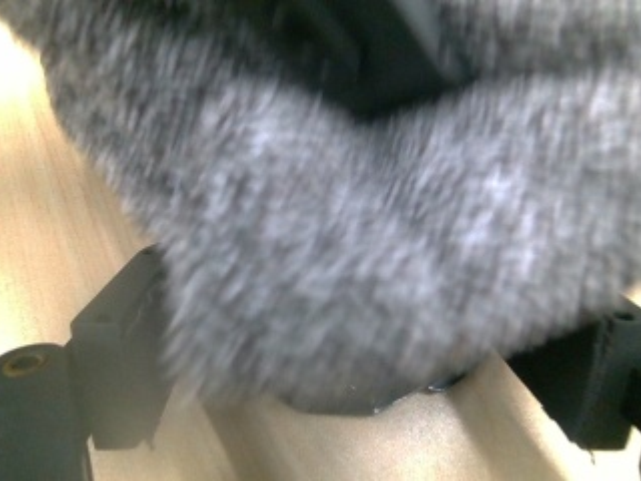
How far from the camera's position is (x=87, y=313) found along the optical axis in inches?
2.60

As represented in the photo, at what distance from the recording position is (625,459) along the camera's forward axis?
0.080m

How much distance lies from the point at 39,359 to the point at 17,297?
53mm

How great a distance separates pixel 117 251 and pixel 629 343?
0.360ft

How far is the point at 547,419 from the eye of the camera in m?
0.095

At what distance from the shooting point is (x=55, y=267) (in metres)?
0.109

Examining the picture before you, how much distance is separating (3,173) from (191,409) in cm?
9.3

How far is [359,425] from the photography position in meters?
0.093

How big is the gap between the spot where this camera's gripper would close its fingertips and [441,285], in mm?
55

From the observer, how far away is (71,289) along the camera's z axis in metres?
0.106

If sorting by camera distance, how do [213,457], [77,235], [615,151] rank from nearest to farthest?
[615,151] < [213,457] < [77,235]

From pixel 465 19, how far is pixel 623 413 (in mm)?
61

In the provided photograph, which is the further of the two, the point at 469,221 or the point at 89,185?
the point at 89,185

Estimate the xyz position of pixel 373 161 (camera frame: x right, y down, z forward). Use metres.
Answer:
(0.008, -0.012, 0.067)

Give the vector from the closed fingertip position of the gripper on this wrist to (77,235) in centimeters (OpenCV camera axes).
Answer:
(-6.9, -1.0, 0.2)

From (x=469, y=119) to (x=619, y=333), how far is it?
3.7 cm

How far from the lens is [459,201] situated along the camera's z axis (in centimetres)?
6.1

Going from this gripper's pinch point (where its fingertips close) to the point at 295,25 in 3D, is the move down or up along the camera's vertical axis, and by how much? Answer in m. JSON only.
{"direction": "up", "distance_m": 0.038}

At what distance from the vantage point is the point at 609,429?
6.7 centimetres

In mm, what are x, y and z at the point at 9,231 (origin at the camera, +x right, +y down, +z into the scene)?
(-85, -2, 114)

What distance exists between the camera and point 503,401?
0.097 meters

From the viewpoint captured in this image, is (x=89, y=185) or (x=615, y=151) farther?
(x=89, y=185)

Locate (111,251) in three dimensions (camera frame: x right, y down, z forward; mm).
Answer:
(-55, 3, 112)

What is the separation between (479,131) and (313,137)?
2.4cm

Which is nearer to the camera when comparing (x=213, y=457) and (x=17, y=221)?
(x=213, y=457)

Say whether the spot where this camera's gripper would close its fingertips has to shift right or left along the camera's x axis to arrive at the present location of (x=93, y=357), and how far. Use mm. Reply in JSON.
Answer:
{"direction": "left", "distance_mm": 38}

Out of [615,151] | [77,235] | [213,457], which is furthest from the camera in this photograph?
[77,235]
